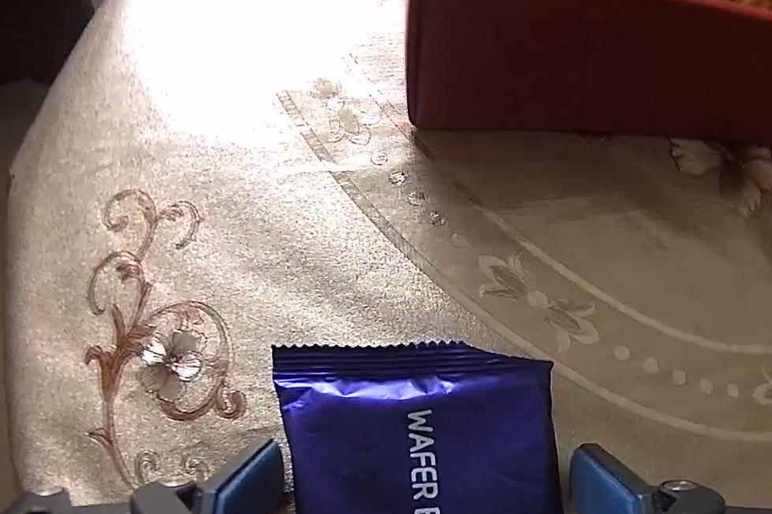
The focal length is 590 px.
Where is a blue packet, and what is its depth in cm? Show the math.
Pixel: (424, 463)
Endpoints: (294, 488), (559, 482)
Size in the image = √((559 - 294)² + (488 - 482)²) = 265 px
True size ≈ 6.7 cm
Depth = focal length · true size / size in the image = 590 · 6.7 / 265 = 14.9 cm
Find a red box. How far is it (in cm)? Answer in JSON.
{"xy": [516, 50], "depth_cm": 16.4}
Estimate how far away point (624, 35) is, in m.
0.158
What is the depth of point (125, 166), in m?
0.189
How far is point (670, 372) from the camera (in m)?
0.172
